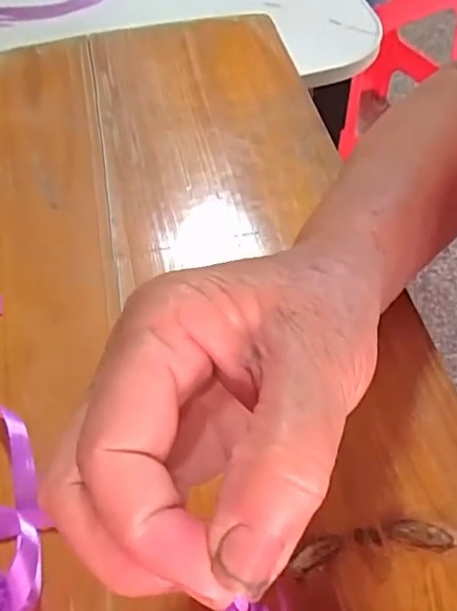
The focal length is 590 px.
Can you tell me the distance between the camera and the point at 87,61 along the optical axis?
16.63 inches

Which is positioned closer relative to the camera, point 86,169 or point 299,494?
point 299,494

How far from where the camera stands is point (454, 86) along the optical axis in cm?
30.8

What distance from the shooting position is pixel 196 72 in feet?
1.367

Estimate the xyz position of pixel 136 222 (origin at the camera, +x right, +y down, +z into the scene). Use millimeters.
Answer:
(-54, -49, 345)

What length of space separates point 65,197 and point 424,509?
0.846 feet

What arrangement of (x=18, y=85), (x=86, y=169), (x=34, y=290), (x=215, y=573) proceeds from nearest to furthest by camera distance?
(x=215, y=573) → (x=34, y=290) → (x=86, y=169) → (x=18, y=85)

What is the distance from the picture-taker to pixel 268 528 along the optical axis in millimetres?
129

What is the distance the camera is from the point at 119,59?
0.426 metres

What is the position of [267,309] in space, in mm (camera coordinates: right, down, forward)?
(10, 1, 156)

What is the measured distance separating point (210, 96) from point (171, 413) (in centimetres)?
30.6

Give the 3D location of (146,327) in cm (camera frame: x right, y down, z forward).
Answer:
(-2.1, 0.6, 15.0)

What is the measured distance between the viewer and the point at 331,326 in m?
0.157

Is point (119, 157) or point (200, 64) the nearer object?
point (119, 157)

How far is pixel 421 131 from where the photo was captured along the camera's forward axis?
0.295m

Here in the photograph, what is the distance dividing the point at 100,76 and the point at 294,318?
0.324 meters

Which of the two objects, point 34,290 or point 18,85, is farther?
point 18,85

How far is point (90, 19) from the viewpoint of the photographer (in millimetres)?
586

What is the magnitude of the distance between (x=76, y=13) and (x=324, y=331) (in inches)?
21.14

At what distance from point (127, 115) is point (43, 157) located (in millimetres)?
63

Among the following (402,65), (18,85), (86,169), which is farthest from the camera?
(402,65)

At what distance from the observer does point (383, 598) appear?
8.83 inches
